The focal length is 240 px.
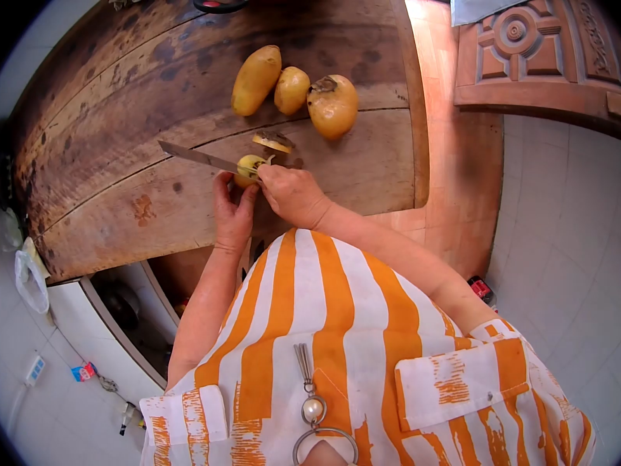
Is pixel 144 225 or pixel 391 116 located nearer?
pixel 391 116

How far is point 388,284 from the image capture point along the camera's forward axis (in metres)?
0.196

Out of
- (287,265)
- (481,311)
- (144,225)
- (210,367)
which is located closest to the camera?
(210,367)

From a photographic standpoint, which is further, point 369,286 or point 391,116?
point 391,116

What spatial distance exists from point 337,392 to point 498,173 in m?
1.531

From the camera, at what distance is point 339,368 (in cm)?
13.1

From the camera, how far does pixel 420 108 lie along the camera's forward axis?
351mm

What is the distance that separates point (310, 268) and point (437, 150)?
111.1 cm

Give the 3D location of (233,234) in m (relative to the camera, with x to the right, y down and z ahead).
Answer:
(-0.113, 0.001, 0.338)

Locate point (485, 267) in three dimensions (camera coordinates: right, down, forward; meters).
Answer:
(1.213, 0.223, 1.320)

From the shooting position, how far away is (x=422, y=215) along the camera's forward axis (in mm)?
1184

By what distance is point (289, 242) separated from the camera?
1.070ft

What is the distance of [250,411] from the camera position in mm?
112

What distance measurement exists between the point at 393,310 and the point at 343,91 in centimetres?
29.1

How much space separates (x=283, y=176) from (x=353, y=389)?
25.6cm

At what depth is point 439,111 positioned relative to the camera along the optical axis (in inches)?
37.59

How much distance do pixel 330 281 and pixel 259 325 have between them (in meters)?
0.074

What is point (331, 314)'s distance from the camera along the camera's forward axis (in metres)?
0.176

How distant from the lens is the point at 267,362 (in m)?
0.140

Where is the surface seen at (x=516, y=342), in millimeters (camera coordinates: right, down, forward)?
(133, 69, 98)

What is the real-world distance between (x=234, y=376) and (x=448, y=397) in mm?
136

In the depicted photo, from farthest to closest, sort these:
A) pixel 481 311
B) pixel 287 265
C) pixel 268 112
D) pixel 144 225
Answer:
pixel 144 225 > pixel 268 112 > pixel 287 265 > pixel 481 311
